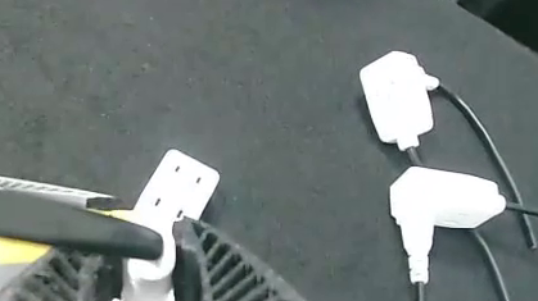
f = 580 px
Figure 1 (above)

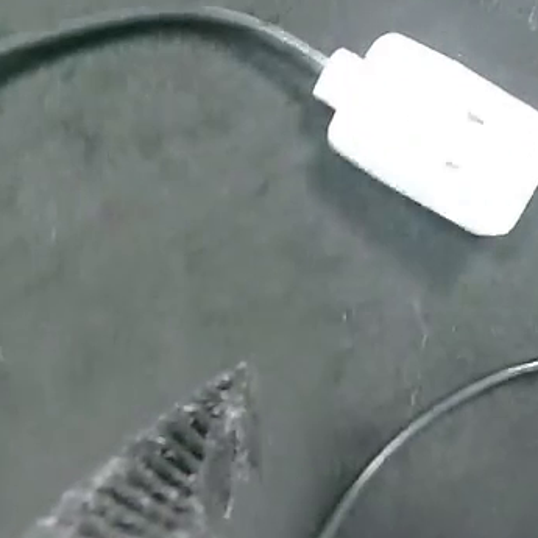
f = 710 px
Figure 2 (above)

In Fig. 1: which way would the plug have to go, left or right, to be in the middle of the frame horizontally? left
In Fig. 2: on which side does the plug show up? right
